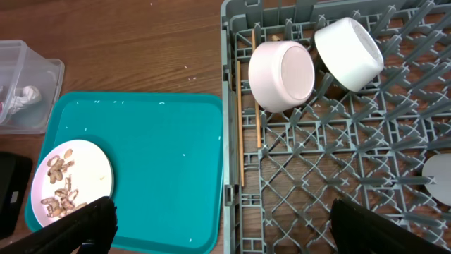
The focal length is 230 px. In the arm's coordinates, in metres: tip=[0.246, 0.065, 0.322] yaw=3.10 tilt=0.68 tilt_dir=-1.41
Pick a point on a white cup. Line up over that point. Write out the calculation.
White cup: at (347, 46)
Where the gripper would land: (253, 188)
Offset right in the picture ≈ 0.140 m
Offset up in the picture ≈ 0.197 m
Picture right, in the arm's axes = (cos(yaw), sin(yaw)) = (cos(3.10), sin(3.10)) = (-0.999, 0.042)
Picture up, in the arm's axes = (-sin(yaw), cos(yaw)) = (-0.042, -0.999)
Move = offset right × picture right + offset up × picture up = 0.140 × (-0.999, 0.042) + 0.197 × (-0.042, -0.999) = (-0.148, -0.191) m
Goal = tip + move = (0.246, 0.065) + (-0.148, -0.191) = (0.098, -0.126) m
Length of the move = √((-0.148)² + (-0.191)²) = 0.242 m
Lined up already (within 0.02 m)? 0.242 ≥ 0.02, so no
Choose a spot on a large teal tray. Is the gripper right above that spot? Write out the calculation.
Large teal tray: at (156, 130)
Where the gripper would land: (253, 188)
Offset right in the picture ≈ -0.199 m
Offset up in the picture ≈ 0.113 m
Picture right, in the arm's axes = (cos(yaw), sin(yaw)) = (cos(3.10), sin(3.10)) = (-0.999, 0.042)
Picture up, in the arm's axes = (-sin(yaw), cos(yaw)) = (-0.042, -0.999)
Move = offset right × picture right + offset up × picture up = -0.199 × (-0.999, 0.042) + 0.113 × (-0.042, -0.999) = (0.194, -0.121) m
Goal = tip + move = (0.246, 0.065) + (0.194, -0.121) = (0.440, -0.056) m
Length of the move = √(0.194² + (-0.121)²) = 0.229 m
Lined up (within 0.02 m)? 0.229 ≥ 0.02, so no
